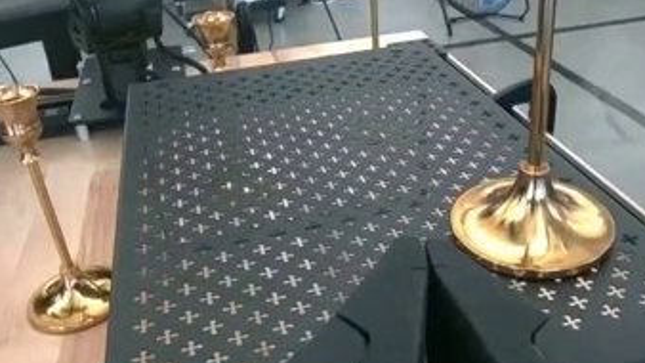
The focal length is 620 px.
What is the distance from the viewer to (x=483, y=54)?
297.7cm

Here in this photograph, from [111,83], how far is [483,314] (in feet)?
2.217

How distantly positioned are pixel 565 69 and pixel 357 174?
2.736 metres

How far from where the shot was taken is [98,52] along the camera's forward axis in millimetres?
675

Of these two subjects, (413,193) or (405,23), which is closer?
(413,193)

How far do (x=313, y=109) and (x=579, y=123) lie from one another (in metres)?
2.186

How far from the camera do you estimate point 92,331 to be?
436 mm

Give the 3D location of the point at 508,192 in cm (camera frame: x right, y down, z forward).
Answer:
(7.8, 0.4, 25.5)

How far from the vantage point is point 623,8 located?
339.1cm

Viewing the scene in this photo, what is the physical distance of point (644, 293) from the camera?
0.222 meters

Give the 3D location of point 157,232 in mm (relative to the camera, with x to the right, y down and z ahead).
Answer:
(-73, 22, 284)

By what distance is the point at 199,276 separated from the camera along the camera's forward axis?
0.839 ft

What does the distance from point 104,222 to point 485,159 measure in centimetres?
36.0

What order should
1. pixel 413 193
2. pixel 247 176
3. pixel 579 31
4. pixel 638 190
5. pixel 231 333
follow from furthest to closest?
pixel 579 31 > pixel 638 190 > pixel 247 176 > pixel 413 193 > pixel 231 333

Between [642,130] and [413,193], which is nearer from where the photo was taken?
[413,193]

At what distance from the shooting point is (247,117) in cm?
38.0

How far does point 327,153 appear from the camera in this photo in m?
0.336

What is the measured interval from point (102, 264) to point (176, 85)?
16.2cm

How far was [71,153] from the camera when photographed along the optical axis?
2.191 ft

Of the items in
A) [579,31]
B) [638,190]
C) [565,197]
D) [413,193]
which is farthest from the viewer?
[579,31]

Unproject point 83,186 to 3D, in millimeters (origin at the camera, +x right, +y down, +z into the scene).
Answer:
(-227, 4, 606)

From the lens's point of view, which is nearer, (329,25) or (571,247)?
(571,247)

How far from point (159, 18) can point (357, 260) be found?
508mm
